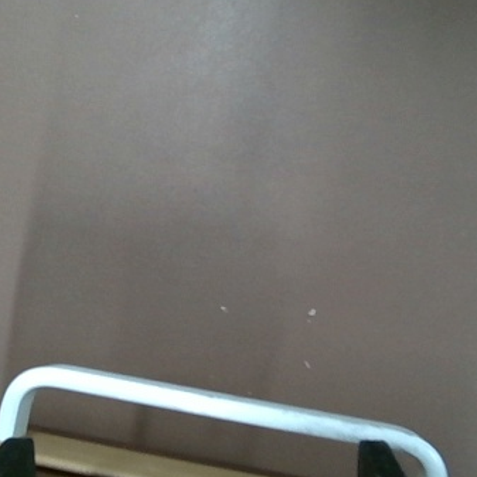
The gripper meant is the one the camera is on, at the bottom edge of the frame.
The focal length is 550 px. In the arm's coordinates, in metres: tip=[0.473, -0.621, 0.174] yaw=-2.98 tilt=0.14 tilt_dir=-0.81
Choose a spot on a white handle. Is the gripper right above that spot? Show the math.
White handle: at (67, 377)
Where the gripper would land: (238, 367)
Error right in the picture ≈ -0.053 m
Error up in the picture ≈ 0.021 m
Picture right, in the arm's axes = (cos(yaw), sin(yaw)) = (cos(-2.98), sin(-2.98)) = (-0.987, -0.161)
Picture up, in the arm's axes = (-sin(yaw), cos(yaw)) = (0.161, -0.987)
Move = error right × picture right + error up × picture up = -0.053 × (-0.987, -0.161) + 0.021 × (0.161, -0.987) = (0.056, -0.012) m
New position = tip + move = (0.473, -0.621) + (0.056, -0.012) = (0.529, -0.633) m
Distance to move = √(0.056² + (-0.012)²) = 0.057 m
Lined up (within 0.02 m)? 0.057 ≥ 0.02, so no
